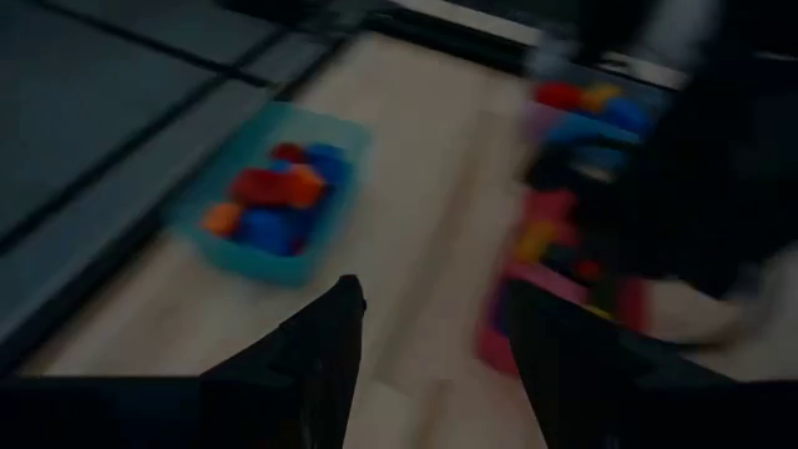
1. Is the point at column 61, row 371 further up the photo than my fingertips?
nope
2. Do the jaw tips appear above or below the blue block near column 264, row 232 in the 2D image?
below
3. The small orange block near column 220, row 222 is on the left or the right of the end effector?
left
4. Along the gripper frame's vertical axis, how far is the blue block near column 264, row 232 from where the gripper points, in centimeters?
7.4 cm down
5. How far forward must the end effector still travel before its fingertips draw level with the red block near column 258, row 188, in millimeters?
about 283 mm
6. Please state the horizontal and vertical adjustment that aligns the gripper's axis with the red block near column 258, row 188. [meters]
0.150 m to the left, then 0.042 m down
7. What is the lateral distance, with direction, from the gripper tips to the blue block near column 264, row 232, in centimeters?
13.6 cm to the left
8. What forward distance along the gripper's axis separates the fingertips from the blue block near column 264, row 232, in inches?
about 9.7 in
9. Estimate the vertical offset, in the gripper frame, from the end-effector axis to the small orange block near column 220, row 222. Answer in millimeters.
68 mm down
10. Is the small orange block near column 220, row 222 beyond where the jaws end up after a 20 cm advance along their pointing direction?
yep
